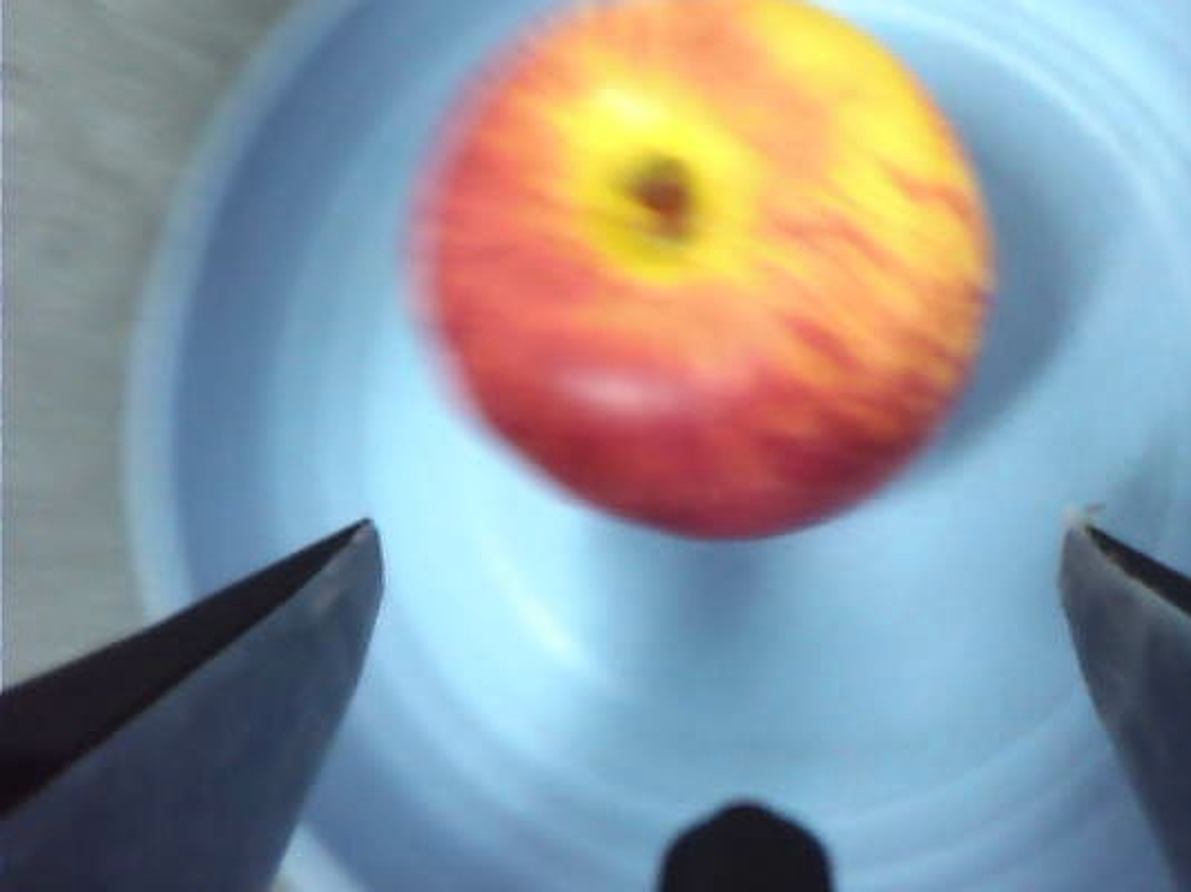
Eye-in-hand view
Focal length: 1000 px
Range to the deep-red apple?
10.6 centimetres
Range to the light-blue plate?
17.1 centimetres
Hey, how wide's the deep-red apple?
6.8 centimetres
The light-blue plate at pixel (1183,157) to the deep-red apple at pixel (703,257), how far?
10.5 centimetres
